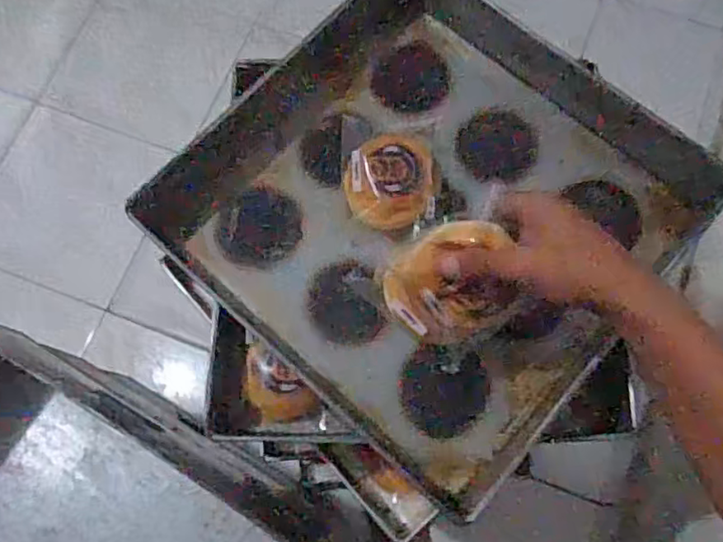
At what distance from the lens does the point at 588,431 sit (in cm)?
52.4

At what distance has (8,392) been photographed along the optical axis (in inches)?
33.08

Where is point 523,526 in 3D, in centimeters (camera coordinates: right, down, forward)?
(13.9, 22.1, 53.8)

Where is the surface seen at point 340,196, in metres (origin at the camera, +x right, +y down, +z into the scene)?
(-0.021, -0.078, 0.650)

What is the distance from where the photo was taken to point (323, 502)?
2.049 feet

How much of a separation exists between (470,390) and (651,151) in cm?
30.3

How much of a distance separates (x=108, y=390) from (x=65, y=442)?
10.3cm

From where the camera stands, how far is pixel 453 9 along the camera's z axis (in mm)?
691

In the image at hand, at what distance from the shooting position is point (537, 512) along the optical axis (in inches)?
21.08

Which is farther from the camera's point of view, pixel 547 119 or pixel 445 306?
pixel 547 119

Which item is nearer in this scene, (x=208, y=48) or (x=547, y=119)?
(x=547, y=119)

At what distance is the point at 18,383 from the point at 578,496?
2.378 ft

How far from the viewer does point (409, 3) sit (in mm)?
691

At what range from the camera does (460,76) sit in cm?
70.6

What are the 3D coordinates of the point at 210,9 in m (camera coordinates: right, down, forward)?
(-0.389, -0.675, 1.610)

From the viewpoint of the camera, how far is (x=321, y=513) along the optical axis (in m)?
0.62

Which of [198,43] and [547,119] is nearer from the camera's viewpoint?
[547,119]

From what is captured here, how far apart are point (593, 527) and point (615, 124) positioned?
39.3cm

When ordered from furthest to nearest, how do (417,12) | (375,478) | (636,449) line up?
(417,12), (375,478), (636,449)

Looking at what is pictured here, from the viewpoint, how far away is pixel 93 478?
33.00 inches

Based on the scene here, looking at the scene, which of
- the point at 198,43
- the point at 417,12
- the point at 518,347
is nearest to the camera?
the point at 518,347

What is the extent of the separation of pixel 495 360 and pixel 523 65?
0.34m
